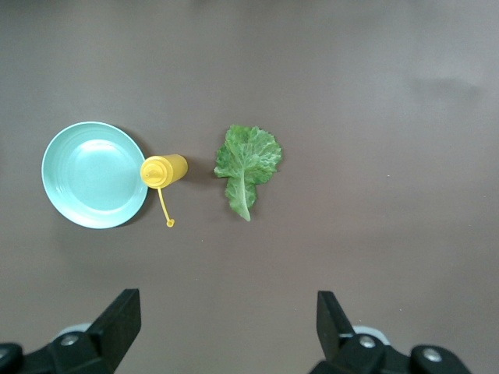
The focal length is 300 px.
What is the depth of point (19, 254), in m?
0.604
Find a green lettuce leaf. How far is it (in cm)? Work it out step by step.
Location: (248, 157)
Opposite edges: (227, 197), (262, 130)
Span in pixels = sqrt((262 - 227)^2 + (197 - 130)^2) = 76 px
True span: about 14.0 cm
Distance from the camera = focal length * true span / span in pixels = 300 * 14.0 / 76 = 55.3 cm
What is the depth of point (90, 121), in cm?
56.2
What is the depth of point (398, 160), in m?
0.571
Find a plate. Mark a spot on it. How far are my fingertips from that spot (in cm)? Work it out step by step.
Where the fingertips would meet: pixel (231, 298), depth: about 16.4 cm
Plate: pixel (92, 161), depth: about 56.8 cm
Ahead = object depth - fingertip depth = 56.8 - 16.4 = 40.4 cm
Right of the fingertips: about -29.1 cm
Down from the fingertips: about -11.1 cm
Straight-line distance = sqrt(ahead^2 + right^2 + down^2) = sqrt(40.4^2 + (-29.1)^2 + (-11.1)^2) = 51.0 cm
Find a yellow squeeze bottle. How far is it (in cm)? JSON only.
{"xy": [160, 171], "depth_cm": 42.4}
